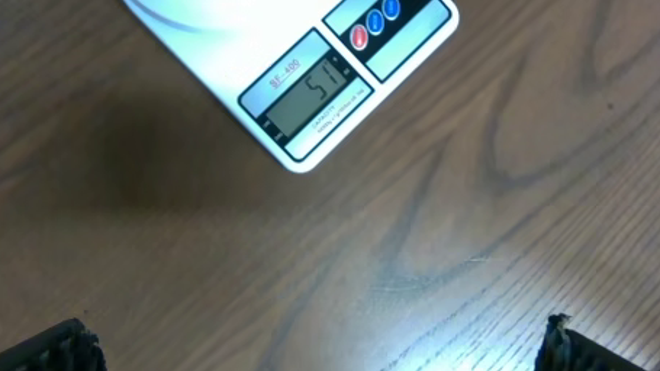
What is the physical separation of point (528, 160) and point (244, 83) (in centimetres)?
19.0

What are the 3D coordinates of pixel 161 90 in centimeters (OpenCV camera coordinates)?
(-11.1, -6.2, 30.7)

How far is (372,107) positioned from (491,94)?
84 mm

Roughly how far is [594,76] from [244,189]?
246mm

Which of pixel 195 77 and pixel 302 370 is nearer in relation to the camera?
pixel 302 370

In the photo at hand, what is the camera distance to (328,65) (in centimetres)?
29.4

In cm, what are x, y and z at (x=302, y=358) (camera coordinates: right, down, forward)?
(-1.7, 10.7, 28.9)

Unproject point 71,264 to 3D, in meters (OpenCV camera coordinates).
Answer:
(-0.162, 0.050, 0.290)

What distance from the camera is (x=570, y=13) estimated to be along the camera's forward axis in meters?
0.33

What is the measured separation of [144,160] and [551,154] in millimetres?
266

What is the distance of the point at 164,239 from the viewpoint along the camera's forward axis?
0.967 ft

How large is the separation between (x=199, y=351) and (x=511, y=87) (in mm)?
264

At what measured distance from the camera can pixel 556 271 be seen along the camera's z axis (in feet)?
0.99

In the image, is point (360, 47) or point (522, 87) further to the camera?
point (522, 87)

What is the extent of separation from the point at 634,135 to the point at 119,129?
0.34 m

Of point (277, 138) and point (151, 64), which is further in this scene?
point (151, 64)

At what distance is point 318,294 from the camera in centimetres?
29.4

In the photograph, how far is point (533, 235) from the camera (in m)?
0.30

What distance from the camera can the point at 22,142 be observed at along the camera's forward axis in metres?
0.30

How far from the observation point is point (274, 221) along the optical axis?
0.30 metres

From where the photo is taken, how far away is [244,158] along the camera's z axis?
303mm
